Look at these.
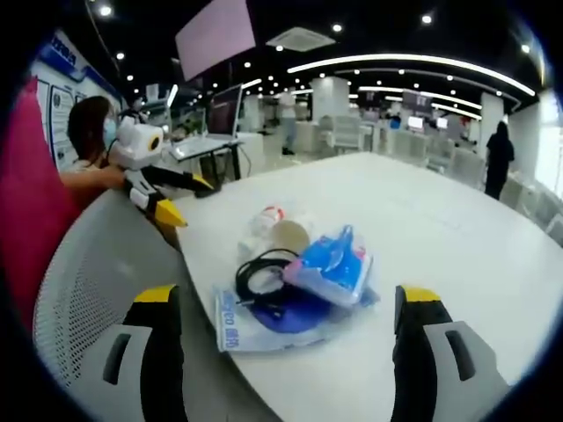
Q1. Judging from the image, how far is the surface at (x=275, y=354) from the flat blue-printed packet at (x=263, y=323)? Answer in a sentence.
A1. The distance from the surface at (x=275, y=354) to the flat blue-printed packet at (x=263, y=323) is 4.6 centimetres.

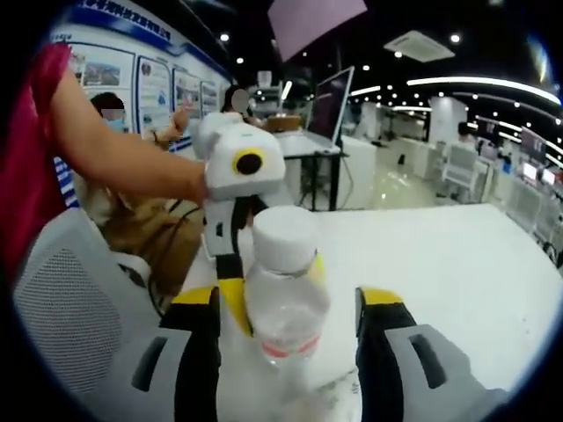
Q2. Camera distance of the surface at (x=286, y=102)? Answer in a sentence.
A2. Measured from the camera, the surface at (x=286, y=102) is 408.6 centimetres away.

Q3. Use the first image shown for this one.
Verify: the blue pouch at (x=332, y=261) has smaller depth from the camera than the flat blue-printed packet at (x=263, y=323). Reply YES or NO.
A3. NO.

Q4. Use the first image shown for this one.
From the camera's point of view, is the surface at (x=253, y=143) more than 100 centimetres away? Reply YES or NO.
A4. YES.

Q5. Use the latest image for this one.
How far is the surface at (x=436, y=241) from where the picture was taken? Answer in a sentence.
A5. Looking through the camera, the surface at (x=436, y=241) is about 32.4 centimetres away.

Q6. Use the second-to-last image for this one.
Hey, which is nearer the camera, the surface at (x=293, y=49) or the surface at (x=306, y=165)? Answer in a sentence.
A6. The nearer to the camera, of the surface at (x=293, y=49) and the surface at (x=306, y=165), is the surface at (x=306, y=165).

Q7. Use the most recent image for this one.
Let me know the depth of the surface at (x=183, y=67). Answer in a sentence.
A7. The distance from the camera to the surface at (x=183, y=67) comes out to 178.9 centimetres.

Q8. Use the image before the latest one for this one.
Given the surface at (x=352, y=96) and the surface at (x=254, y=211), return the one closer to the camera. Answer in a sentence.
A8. Out of the surface at (x=352, y=96) and the surface at (x=254, y=211), closest to the camera is the surface at (x=254, y=211).

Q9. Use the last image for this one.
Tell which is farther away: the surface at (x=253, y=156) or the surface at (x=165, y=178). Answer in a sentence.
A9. From the camera's viewpoint, the farther of the surface at (x=253, y=156) and the surface at (x=165, y=178) is the surface at (x=165, y=178).

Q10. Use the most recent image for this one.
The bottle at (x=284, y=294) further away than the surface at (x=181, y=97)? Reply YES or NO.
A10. NO.

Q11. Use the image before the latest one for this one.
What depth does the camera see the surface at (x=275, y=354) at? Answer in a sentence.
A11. The camera depth at the surface at (x=275, y=354) is 16.7 centimetres.

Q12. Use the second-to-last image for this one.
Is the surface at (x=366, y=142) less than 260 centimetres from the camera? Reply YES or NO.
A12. NO.

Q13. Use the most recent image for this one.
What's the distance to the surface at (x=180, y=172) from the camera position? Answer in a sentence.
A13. From where the picture was taken, the surface at (x=180, y=172) is about 22.3 centimetres away.

